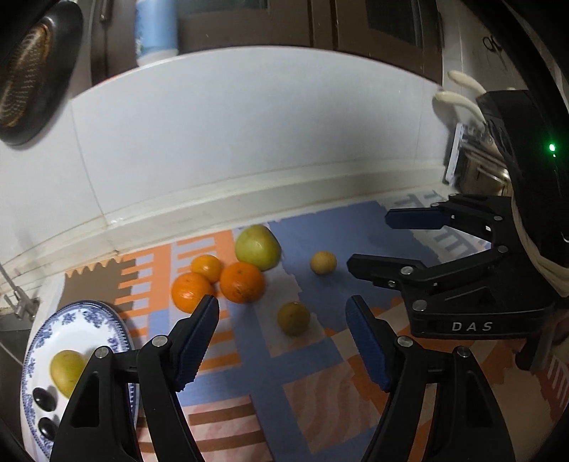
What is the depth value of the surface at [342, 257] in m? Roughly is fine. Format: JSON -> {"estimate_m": 0.25}
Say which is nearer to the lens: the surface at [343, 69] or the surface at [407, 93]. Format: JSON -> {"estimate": "surface at [343, 69]"}
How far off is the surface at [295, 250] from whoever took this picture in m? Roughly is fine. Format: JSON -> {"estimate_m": 0.26}
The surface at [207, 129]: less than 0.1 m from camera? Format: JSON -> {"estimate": false}
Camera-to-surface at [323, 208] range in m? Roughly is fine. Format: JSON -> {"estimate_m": 0.33}
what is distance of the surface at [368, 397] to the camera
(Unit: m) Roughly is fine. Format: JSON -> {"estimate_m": 0.12}
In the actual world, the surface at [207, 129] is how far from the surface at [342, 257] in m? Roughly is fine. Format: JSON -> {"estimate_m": 0.23}
